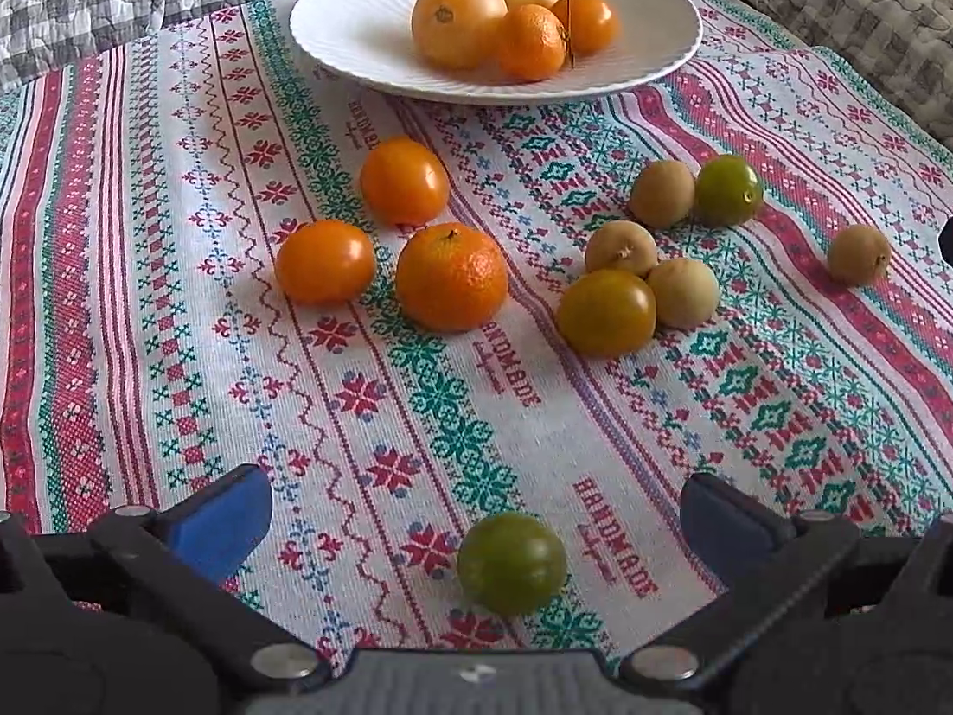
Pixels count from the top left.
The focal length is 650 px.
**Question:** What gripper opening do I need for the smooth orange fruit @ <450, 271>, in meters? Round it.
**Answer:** Around 0.04 meters, I'd say.

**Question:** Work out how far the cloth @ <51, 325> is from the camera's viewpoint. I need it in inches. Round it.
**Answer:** The camera is 9 inches from the cloth @ <51, 325>.

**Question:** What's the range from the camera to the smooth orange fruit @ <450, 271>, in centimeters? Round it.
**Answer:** That's 20 centimeters.

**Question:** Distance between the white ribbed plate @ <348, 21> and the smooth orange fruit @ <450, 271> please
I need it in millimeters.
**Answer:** The distance is about 195 millimeters.

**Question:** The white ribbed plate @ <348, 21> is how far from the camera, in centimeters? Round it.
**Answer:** The camera is 32 centimeters from the white ribbed plate @ <348, 21>.

